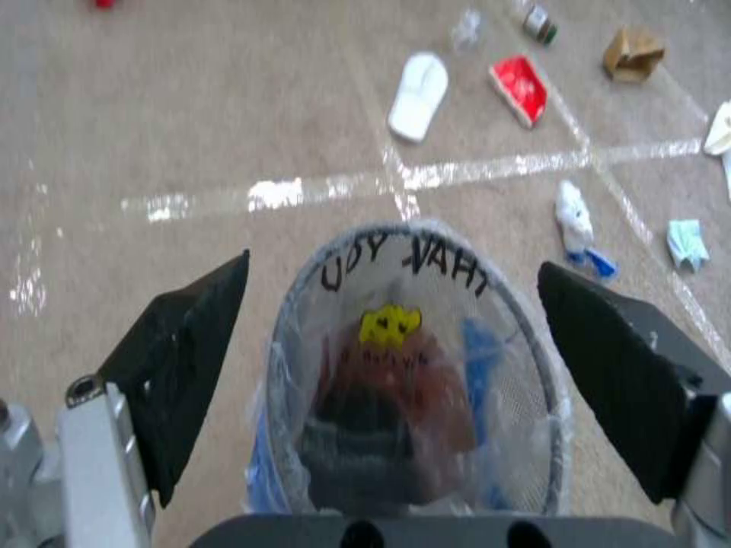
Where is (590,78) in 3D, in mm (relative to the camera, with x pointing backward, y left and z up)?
(-1111, -678, 437)

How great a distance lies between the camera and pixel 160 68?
749 millimetres

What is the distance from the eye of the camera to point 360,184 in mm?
728

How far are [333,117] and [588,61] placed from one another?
89.3 centimetres

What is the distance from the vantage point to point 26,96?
0.650 meters

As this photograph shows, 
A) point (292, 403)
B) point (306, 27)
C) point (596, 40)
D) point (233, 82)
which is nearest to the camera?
point (292, 403)

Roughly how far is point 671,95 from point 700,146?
0.588 ft

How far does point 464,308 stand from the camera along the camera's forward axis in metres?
0.364

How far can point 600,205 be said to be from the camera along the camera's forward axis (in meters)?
0.861

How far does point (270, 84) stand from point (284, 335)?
645 mm

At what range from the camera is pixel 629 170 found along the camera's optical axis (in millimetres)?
947

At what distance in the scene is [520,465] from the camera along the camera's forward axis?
1.072 ft

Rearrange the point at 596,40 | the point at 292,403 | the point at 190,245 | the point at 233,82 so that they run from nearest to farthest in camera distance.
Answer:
1. the point at 292,403
2. the point at 190,245
3. the point at 233,82
4. the point at 596,40

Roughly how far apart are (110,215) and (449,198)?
60.9 centimetres

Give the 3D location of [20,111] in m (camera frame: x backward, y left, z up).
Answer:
(-0.633, 0.593, 0.207)

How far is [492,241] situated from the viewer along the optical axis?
0.738 m

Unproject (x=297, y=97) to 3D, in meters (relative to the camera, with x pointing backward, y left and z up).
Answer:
(-0.798, 0.146, 0.282)

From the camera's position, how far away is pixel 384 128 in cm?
81.6

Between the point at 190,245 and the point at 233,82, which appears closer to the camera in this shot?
the point at 190,245

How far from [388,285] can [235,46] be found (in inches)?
26.77

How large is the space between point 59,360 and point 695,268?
119.5cm

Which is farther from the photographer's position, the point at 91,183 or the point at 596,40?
the point at 596,40

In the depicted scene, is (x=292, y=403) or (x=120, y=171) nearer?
(x=292, y=403)
